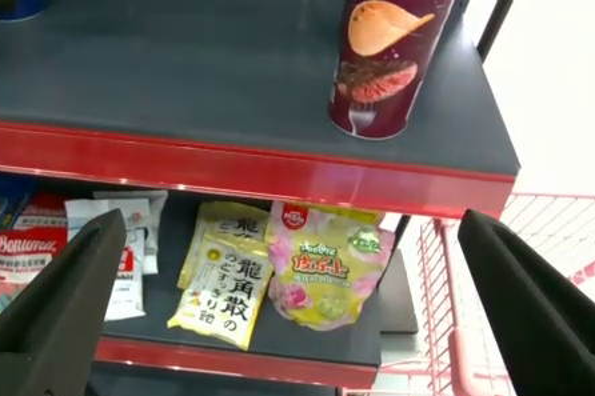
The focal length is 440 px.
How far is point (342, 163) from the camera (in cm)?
33.3
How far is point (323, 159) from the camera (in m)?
0.333
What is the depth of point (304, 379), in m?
0.679
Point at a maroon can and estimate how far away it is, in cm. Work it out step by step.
Pixel: (392, 27)
Opposite edges: (339, 58), (425, 72)
Size in the image = √((425 - 339)² + (72 - 58)²) = 87 px
Actual size ≈ 5.9 cm
Depth = focal length × actual size / size in the image = 440 × 5.9 / 87 = 29.8 cm
